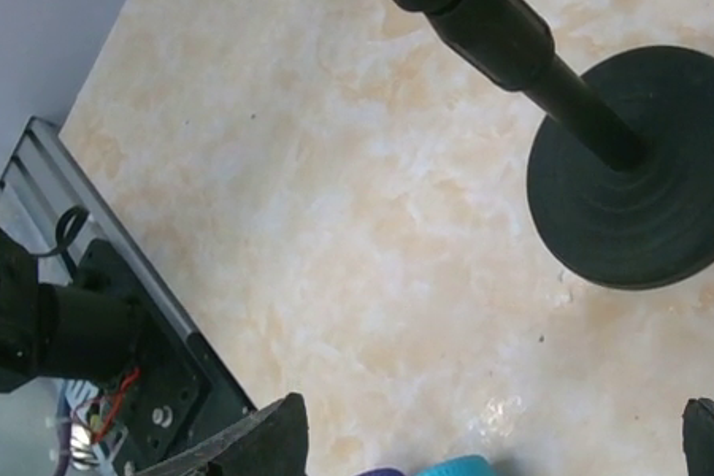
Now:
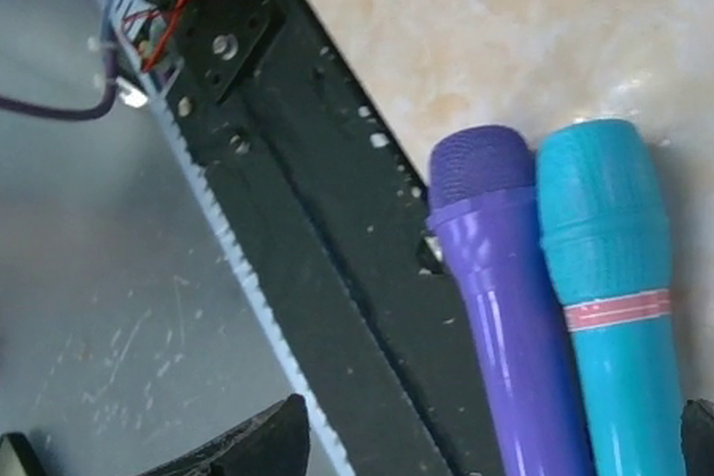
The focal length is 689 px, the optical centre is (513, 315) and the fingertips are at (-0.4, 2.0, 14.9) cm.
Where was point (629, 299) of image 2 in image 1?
out of view
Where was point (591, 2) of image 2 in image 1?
[441, 357]
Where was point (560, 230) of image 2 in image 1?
out of view
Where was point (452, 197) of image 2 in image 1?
out of view
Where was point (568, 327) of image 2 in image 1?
out of view
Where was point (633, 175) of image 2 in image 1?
out of view
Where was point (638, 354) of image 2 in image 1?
out of view
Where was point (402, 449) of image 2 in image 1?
out of view
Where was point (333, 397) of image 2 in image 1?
out of view
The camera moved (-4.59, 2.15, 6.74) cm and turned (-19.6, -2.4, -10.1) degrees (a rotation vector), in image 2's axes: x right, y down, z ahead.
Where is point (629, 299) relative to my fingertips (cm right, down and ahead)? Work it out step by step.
Match in image 1: out of view, so can't triangulate
Depth by eye ≈ 23.0 cm
Right of the camera = (x − centre x) × depth ÷ focal length = (629 − 513) × 23.0 ÷ 689 = 3.9 cm
Down from the camera = (y − centre y) × depth ÷ focal length = (299 − 315) × 23.0 ÷ 689 = -0.5 cm
Offset = (right, down, depth) − fingertips = (3.9, -0.5, 23.0) − (-0.4, 2.0, 14.9) = (4.3, -2.5, 8.1) cm
Between the fingers? no
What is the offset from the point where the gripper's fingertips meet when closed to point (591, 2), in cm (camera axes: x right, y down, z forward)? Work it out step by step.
Match in image 1: (441, 357)
Lens distortion: small
Corrected for the turn = (441, 357) rotated by (19.6, 2.4, 10.1) degrees = (483, 106)
Shift in x = 483 − 591 = -108 px
Pixels from centre = 483 − 513 = -30 px
Depth = (focal length × move right − pixels from centre × move ahead) ÷ shift = (689 × (-4.59) − (-30) × 6.74) ÷ (-108) = (-3162.51 − (-202.2)) ÷ (-108) = -2960.31 ÷ (-108) = 27.4 cm
Right of the camera ≈ 3.1 cm
Down from the camera ≈ -12.6 cm
Offset = (right, down, depth) − fingertips = (3.1, -12.6, 27.4) − (-0.4, 2.0, 14.9) = (3.5, -14.6, 12.5) cm
Between the fingers? no
